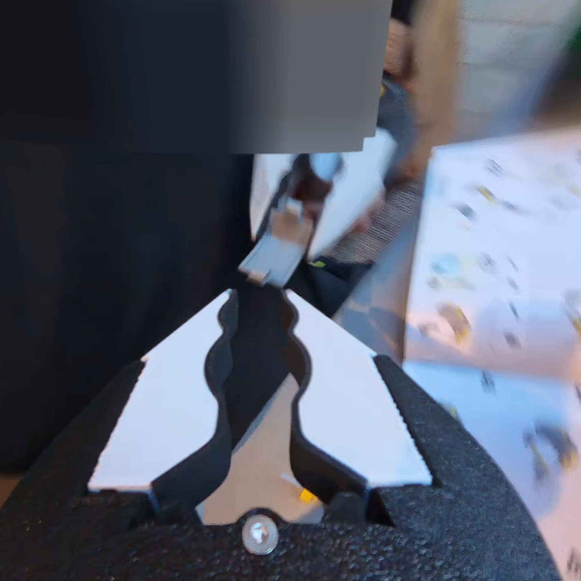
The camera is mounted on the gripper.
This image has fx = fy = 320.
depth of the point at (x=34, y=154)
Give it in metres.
0.17
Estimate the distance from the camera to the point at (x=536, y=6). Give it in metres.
1.18
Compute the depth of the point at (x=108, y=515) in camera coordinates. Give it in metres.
0.05
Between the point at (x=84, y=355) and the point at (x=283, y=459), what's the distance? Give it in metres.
0.17
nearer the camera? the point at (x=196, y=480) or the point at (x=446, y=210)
point at (x=196, y=480)
